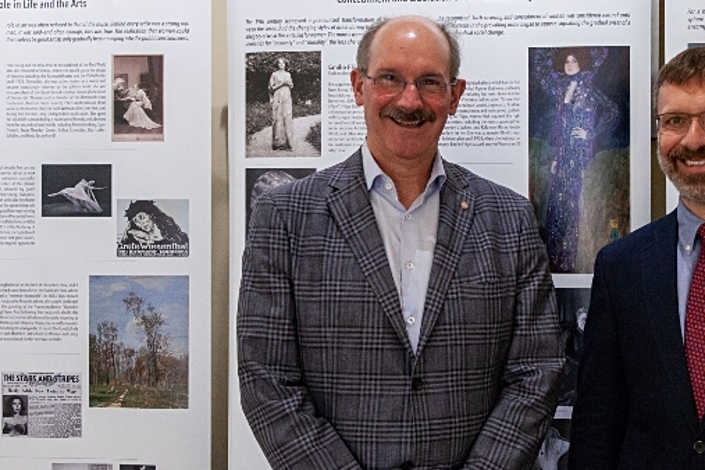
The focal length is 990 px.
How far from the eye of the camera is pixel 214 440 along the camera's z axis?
2.79m

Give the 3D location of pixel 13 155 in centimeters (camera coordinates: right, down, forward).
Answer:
(-89, -21, 255)

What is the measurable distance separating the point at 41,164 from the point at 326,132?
75 cm

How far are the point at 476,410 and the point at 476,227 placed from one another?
37 cm

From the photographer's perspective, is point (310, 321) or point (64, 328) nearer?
point (310, 321)

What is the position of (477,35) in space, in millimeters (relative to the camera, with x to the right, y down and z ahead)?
(312, -500, 2526)

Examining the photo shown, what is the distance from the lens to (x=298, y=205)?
6.69ft

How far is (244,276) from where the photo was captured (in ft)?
6.54

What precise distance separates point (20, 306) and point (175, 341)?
424 mm

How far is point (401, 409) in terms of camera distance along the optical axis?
1.94m

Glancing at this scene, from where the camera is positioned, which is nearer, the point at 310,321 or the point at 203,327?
the point at 310,321

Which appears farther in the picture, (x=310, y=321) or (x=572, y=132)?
(x=572, y=132)

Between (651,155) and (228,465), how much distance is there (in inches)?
52.5

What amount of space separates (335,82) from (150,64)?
485mm

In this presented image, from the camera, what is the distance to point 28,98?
256 cm

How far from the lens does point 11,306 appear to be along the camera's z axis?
2.54 m

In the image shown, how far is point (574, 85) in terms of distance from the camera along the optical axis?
2513 mm

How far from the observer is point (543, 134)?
2.51 metres

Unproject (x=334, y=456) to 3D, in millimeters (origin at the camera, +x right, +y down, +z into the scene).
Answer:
(-35, 427, 1888)

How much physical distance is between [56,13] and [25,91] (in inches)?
8.6

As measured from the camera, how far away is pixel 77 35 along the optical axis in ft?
8.40
